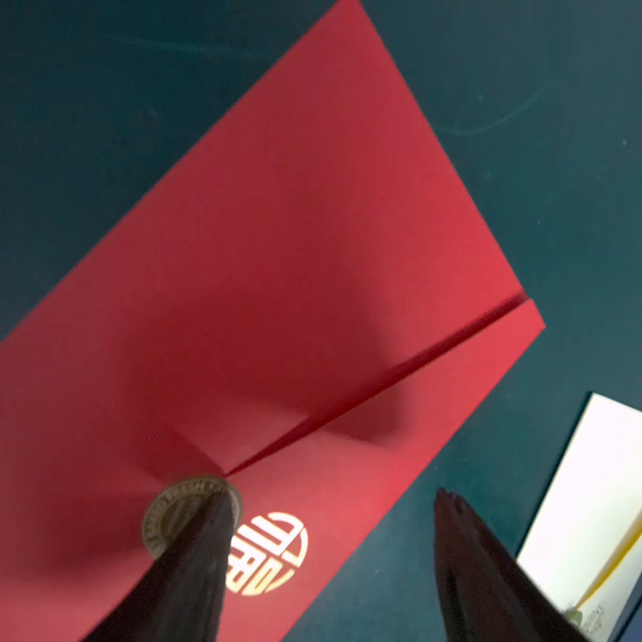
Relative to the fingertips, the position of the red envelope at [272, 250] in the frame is higher.
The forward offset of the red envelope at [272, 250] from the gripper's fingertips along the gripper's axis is 0.8 inches.
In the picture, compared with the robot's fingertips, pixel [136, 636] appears lower.
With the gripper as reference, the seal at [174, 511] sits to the left.
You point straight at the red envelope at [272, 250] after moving 0.6 inches to the left and 2.4 inches up.
